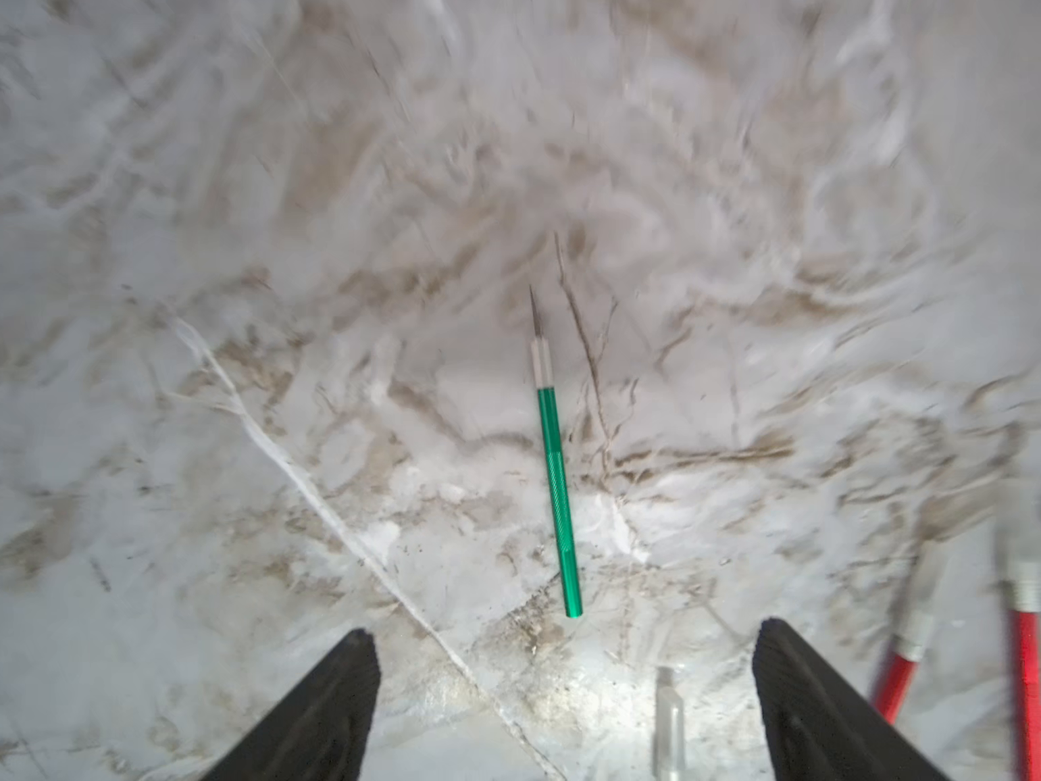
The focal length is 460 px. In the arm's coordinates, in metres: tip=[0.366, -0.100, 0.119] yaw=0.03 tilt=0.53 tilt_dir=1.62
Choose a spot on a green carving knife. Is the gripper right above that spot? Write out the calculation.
Green carving knife: pixel (559, 475)
Where the gripper would land: (561, 531)
Offset right in the picture ≈ -0.001 m
Offset up in the picture ≈ 0.022 m
Picture right, in the arm's axes = (cos(yaw), sin(yaw)) = (cos(0.03), sin(0.03)) = (1.000, 0.030)
Picture up, in the arm's axes = (-sin(yaw), cos(yaw)) = (-0.030, 1.000)
Move = offset right × picture right + offset up × picture up = -0.001 × (1.000, 0.030) + 0.022 × (-0.030, 1.000) = (-0.002, 0.022) m
Goal = tip + move = (0.366, -0.100) + (-0.002, 0.022) = (0.364, -0.078) m
Distance to move = √((-0.002)² + 0.022²) = 0.022 m
Lined up (within 0.02 m)? 0.022 ≥ 0.02, so no
